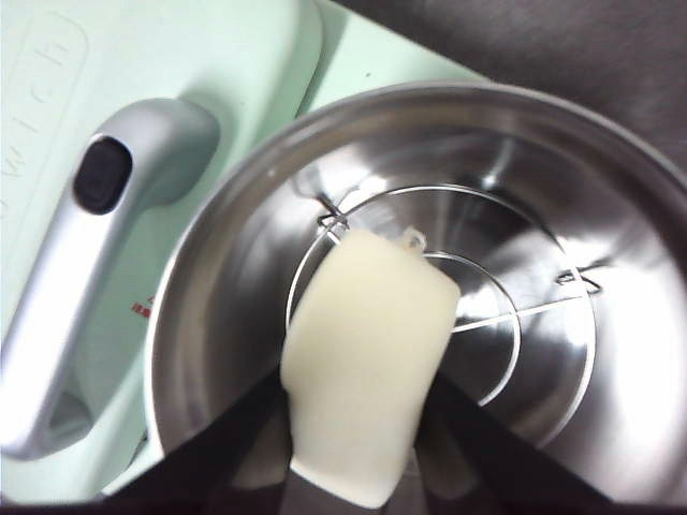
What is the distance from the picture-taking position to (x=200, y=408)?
0.483 feet

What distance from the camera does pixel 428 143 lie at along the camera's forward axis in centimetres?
15.7

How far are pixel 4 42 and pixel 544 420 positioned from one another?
25.9 centimetres

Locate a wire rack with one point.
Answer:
[506,312]

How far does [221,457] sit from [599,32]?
0.775 feet

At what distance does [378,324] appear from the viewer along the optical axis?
10.3 cm

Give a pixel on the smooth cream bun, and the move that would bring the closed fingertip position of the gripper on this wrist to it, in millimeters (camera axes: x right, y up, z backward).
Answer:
[365,371], offset (2, 5, 22)

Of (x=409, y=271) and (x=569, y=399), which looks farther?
(x=569, y=399)

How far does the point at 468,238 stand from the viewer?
188 mm

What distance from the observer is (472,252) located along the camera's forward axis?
19.0cm

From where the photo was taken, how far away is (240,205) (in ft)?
0.475

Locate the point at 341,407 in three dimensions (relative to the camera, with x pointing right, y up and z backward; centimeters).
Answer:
(-0.2, -3.2, -10.1)

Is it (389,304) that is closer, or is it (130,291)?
(389,304)

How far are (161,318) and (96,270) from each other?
41 millimetres

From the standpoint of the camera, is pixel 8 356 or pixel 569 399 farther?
pixel 569 399

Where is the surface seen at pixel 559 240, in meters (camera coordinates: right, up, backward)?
(0.076, 0.006, -0.178)

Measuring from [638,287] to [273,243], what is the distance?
12.7cm

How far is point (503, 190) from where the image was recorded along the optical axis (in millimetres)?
173

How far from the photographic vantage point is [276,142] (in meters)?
0.136
